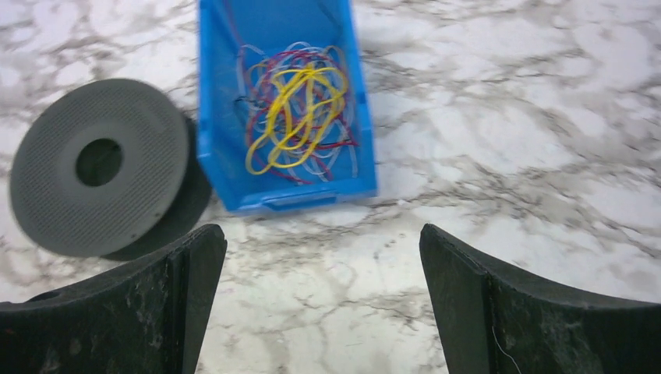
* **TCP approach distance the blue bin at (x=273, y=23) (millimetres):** 325
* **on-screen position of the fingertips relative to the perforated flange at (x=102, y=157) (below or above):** below
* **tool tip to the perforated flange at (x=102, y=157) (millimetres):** 333
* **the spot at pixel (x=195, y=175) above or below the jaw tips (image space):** above
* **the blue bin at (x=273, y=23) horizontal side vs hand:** left
